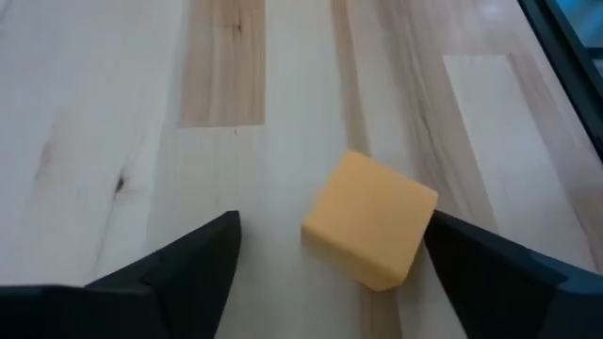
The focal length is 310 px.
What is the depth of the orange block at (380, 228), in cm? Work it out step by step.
Real size ~ 3.0 cm
Opposite edges: (318, 196), (417, 247)
Size in the image = sqrt((417 - 318)**2 + (247 - 196)**2) = 111 px
Depth = focal length * real size / size in the image = 310 * 3.0 / 111 = 8.4 cm
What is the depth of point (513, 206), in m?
0.12
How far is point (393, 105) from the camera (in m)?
0.14
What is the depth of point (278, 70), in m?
0.14
